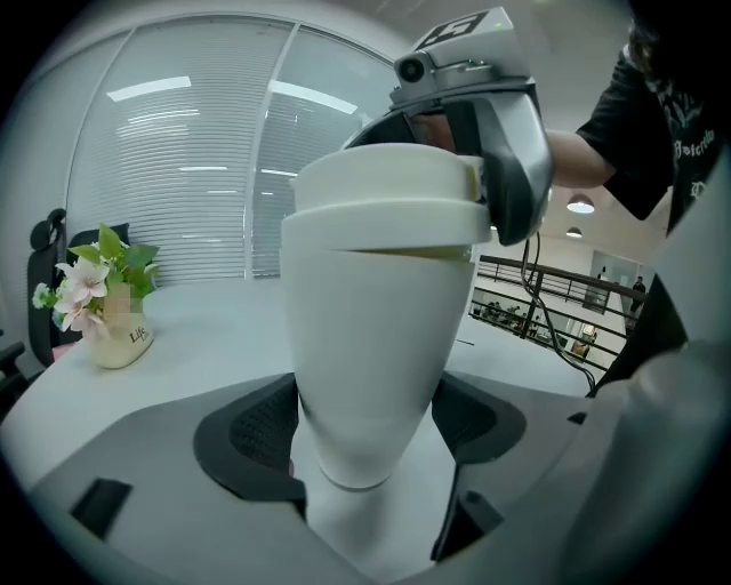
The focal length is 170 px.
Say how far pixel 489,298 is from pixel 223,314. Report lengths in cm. around 324.3 cm
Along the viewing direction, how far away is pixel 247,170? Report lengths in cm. around 54.5 cm
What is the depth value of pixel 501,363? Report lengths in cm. around 26.3 cm
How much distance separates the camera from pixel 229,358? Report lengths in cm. around 21.7 cm
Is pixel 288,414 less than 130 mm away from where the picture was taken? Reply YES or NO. YES
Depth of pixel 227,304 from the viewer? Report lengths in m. around 0.402 m
